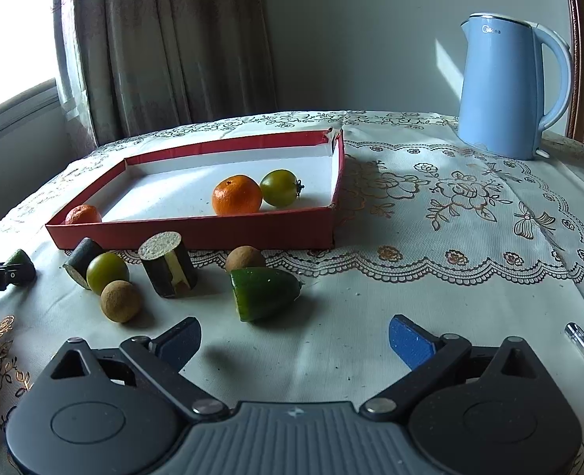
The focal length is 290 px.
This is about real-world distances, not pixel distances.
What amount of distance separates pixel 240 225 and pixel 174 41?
95.4 centimetres

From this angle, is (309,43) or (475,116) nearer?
(475,116)

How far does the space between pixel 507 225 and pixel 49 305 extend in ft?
1.353

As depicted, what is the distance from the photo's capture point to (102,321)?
6.82 inches

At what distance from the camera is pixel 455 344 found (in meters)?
0.080

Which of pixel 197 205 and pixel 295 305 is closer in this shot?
pixel 295 305

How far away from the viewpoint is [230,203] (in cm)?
23.6

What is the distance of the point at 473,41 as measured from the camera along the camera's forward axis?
12.69 inches

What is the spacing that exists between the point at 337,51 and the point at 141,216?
1.066m

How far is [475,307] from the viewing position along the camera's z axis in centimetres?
15.4

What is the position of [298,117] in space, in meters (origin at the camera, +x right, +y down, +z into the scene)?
(0.014, -0.247, 0.573)

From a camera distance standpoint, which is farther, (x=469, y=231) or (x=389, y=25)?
(x=389, y=25)

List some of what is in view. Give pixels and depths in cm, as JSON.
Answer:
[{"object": "red tray", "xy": [203, 231], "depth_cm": 21.4}]

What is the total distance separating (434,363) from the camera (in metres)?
0.071

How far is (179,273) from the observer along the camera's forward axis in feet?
0.613

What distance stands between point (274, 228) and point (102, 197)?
0.943ft

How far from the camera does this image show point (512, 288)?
0.160 m

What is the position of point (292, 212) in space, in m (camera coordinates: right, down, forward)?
(0.000, -0.017, 0.198)
